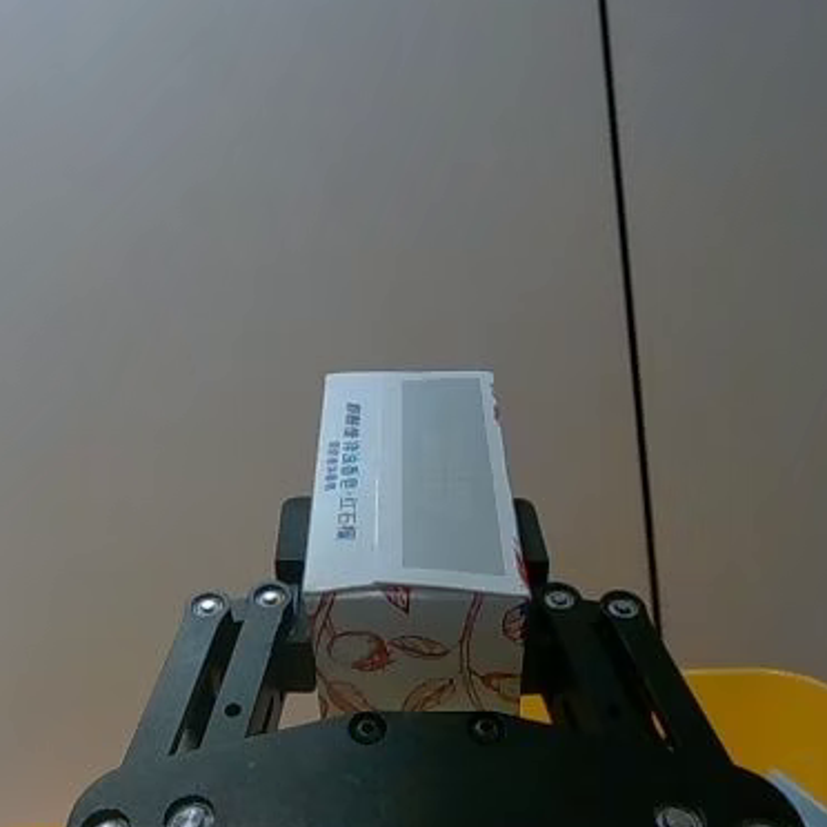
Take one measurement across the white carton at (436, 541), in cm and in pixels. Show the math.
Real span ~ 3.5 cm
Endpoints: (307, 543), (516, 540)
Span in the image = sqrt((516 - 307)**2 + (543 - 540)**2) = 209 px
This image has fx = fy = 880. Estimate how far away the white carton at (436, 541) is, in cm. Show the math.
Distance from the camera = focal length * real span / span in the image = 880 * 3.5 / 209 = 14.7 cm
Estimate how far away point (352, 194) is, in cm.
42.1
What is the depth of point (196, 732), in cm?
13.3
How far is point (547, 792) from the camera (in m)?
0.11
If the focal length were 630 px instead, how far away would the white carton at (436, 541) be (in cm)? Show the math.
Distance from the camera = focal length * real span / span in the image = 630 * 3.5 / 209 = 10.6 cm
